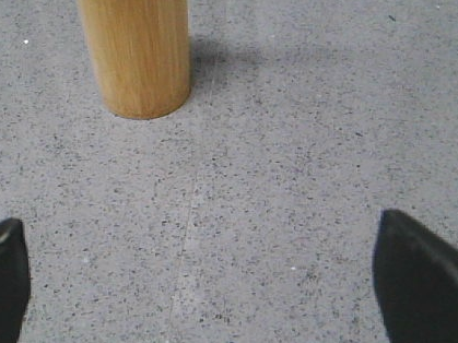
If the gripper were to line up with the bamboo cup, would it shift left or right?
left

how far is the bamboo cup in front of gripper along the direction its pointing
roughly 26.6 centimeters

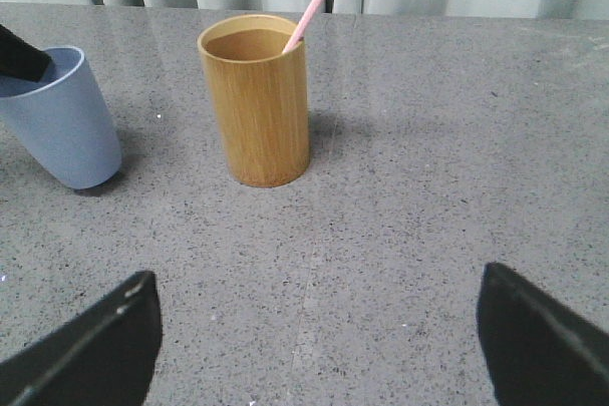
If the gripper were to line up with the blue cup near 58,117, would it shift left or right?
left

how far is the blue cup near 58,117 in front of gripper along the direction its pointing
roughly 25.4 centimeters

